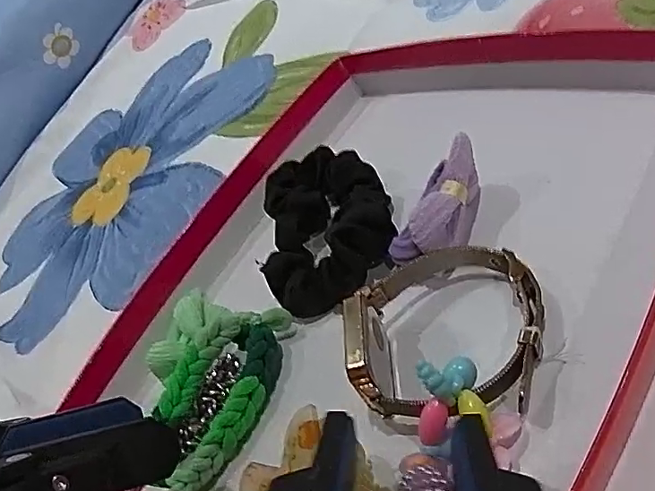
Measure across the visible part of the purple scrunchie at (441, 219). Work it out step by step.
Actual size ≈ 2.1 cm
Edge pixels: (422, 193), (473, 222)
Size in the image = √((473 − 422)² + (222 − 193)²) = 59 px
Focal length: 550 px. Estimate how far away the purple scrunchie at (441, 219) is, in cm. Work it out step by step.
Distance = focal length × actual size ÷ size in the image = 550 × 2.1 ÷ 59 = 19.6 cm
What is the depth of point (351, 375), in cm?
15.3
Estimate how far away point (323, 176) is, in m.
0.24
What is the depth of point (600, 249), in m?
0.17
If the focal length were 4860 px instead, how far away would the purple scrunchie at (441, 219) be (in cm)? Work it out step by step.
Distance = focal length × actual size ÷ size in the image = 4860 × 2.1 ÷ 59 = 173.0 cm
